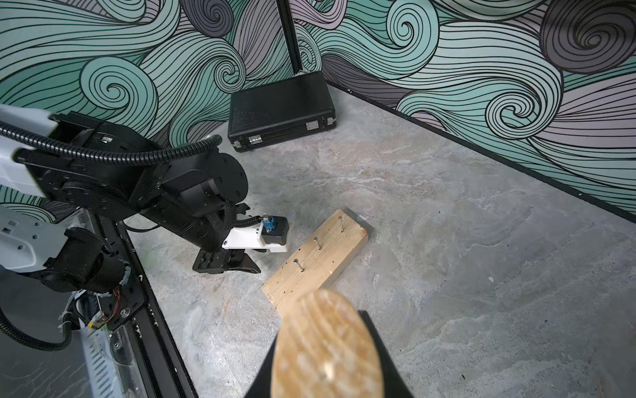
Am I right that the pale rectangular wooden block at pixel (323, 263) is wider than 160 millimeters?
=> No
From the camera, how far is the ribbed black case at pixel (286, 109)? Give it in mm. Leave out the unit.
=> 635
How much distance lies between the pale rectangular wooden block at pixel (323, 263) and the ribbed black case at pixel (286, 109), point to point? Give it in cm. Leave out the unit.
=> 42.7
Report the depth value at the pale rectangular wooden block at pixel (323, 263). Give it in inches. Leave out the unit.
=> 15.9
